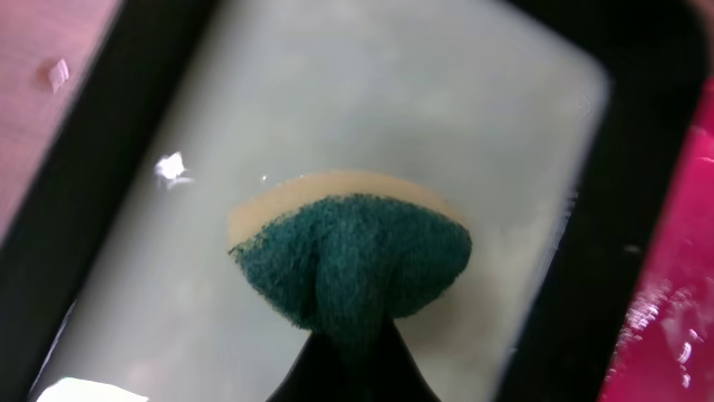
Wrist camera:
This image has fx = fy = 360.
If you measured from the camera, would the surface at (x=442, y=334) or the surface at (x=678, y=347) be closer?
the surface at (x=442, y=334)
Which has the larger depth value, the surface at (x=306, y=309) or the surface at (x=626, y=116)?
the surface at (x=626, y=116)
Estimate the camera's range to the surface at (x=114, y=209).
0.128 m
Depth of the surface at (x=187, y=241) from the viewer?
0.135 m
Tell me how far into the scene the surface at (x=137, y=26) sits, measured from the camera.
0.104 m
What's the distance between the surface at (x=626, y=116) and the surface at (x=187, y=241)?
0.188 m
